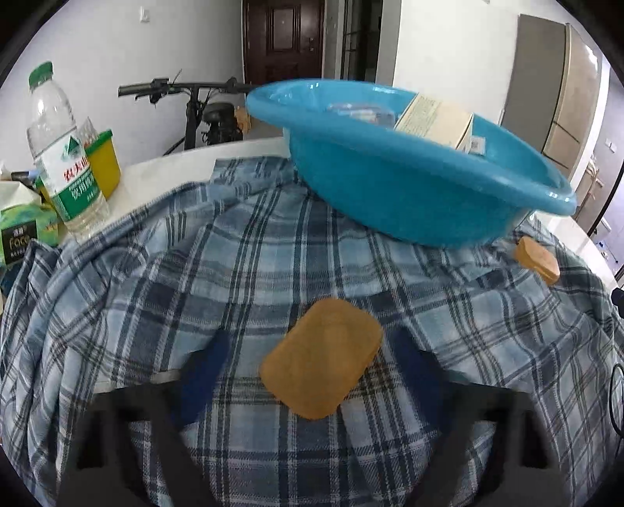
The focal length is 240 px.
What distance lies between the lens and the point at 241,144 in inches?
12.79

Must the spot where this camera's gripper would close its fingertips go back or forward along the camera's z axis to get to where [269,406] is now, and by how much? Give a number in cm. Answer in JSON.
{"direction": "back", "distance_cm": 2.5}

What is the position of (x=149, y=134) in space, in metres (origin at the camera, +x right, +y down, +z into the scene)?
(-0.748, -0.594, 0.801)

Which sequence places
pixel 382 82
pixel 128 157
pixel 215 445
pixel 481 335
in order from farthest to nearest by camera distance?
pixel 382 82 → pixel 128 157 → pixel 481 335 → pixel 215 445

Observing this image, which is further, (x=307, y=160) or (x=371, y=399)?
(x=307, y=160)

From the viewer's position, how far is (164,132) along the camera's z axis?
942mm

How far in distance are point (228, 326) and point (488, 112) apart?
1.955 meters

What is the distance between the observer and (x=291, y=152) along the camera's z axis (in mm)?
195

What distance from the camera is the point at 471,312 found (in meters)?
0.135

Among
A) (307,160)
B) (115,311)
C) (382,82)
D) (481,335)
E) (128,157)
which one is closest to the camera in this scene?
(115,311)

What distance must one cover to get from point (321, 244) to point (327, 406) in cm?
11.7

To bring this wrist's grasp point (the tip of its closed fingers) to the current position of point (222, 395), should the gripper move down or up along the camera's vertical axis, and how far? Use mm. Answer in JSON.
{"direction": "down", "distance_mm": 35}

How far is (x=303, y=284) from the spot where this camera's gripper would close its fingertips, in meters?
0.034

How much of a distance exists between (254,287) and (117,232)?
0.114 m

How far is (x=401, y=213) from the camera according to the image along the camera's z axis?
0.480 ft

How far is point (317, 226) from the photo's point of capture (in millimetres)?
194

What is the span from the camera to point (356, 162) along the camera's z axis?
12.8cm

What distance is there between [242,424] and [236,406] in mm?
10

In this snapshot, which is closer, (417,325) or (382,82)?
(417,325)

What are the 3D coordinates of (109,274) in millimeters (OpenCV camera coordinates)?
(-144, 8, 126)

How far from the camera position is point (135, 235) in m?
0.144

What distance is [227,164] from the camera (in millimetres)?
268

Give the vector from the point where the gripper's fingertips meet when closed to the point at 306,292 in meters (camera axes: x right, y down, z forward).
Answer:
(-0.003, -0.016, 0.021)

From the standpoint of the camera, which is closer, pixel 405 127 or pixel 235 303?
pixel 235 303

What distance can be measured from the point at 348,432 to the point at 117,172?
410 millimetres

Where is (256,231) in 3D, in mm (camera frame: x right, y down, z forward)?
(-44, -25, 187)

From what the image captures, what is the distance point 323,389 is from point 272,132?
2.722 metres
